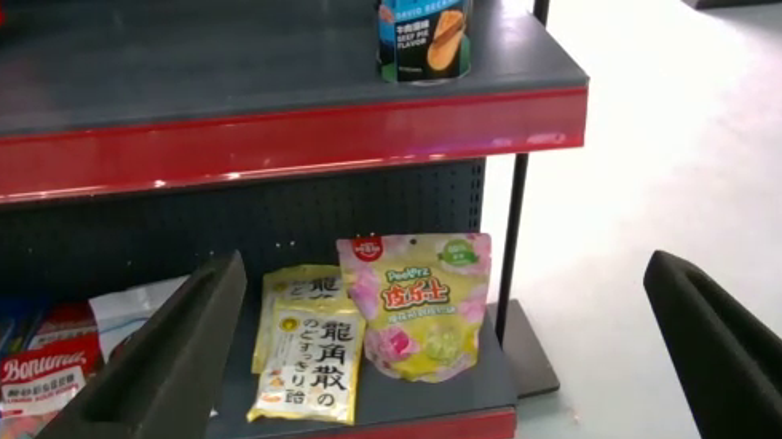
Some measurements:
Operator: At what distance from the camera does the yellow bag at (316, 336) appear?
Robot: 28.6 in, roughly.
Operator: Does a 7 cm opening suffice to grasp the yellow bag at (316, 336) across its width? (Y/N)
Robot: N
